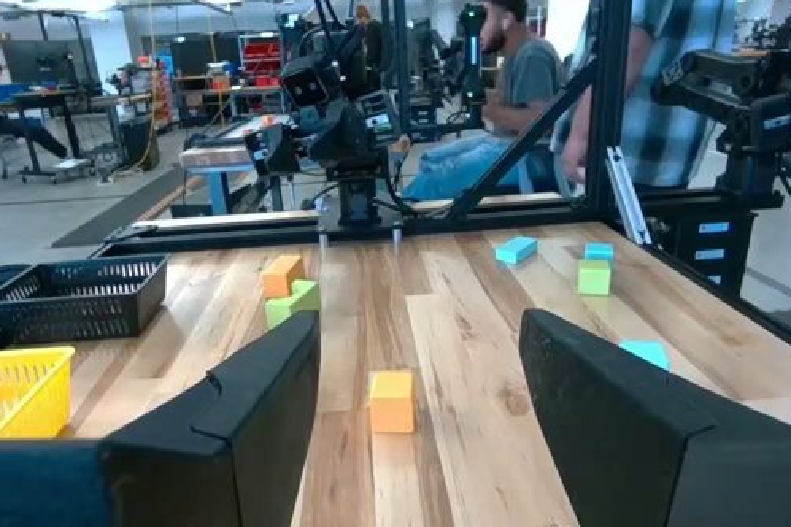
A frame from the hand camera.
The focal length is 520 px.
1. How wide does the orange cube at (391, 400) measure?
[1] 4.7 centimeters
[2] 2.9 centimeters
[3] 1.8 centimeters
2
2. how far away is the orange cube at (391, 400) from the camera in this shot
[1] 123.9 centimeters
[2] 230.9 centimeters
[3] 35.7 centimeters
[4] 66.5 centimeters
3
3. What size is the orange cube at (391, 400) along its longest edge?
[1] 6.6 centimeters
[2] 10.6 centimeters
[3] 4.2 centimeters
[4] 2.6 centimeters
3
